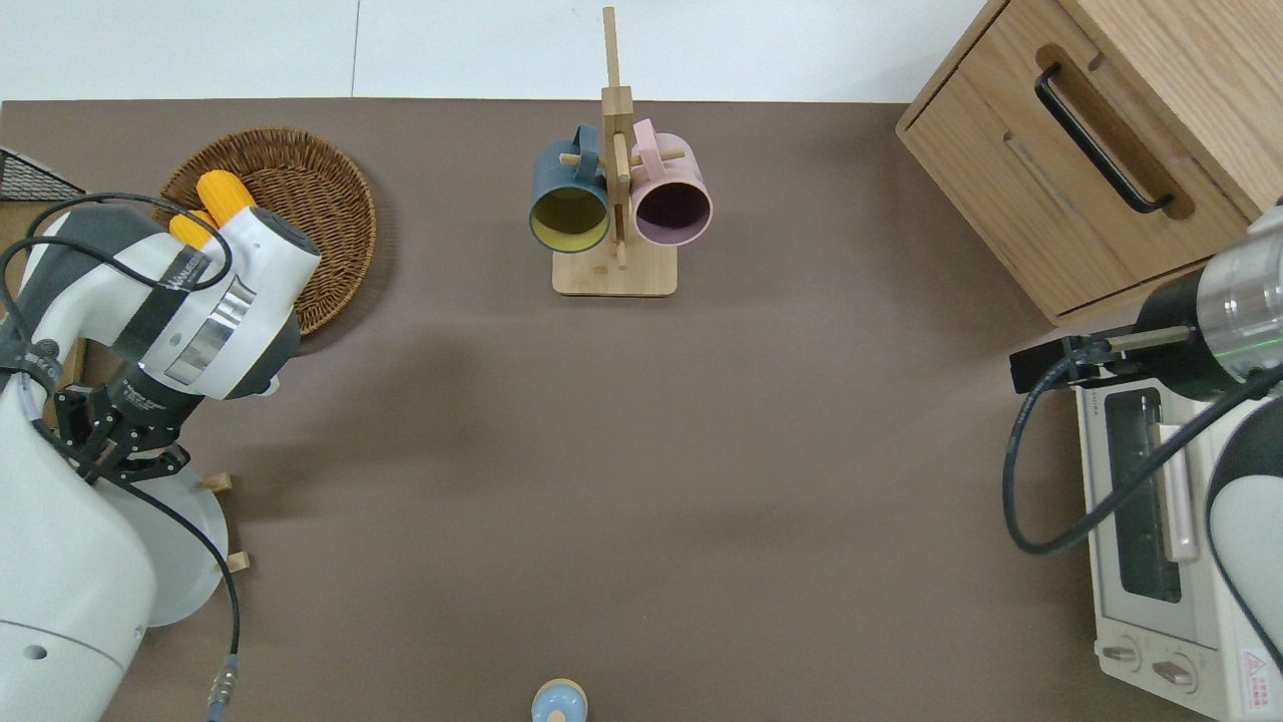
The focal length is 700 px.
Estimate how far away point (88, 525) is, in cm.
40.8
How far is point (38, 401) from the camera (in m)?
0.436
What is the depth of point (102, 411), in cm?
66.1
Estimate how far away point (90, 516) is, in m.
0.412
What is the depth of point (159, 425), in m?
0.656
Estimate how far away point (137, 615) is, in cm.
41.4
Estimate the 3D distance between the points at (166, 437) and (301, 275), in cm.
23.0
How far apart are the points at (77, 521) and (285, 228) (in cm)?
29.2
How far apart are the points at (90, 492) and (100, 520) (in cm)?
2.5
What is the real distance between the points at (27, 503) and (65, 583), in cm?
5.3
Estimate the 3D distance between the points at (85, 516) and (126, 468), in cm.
33.7
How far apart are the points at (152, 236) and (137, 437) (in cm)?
25.4
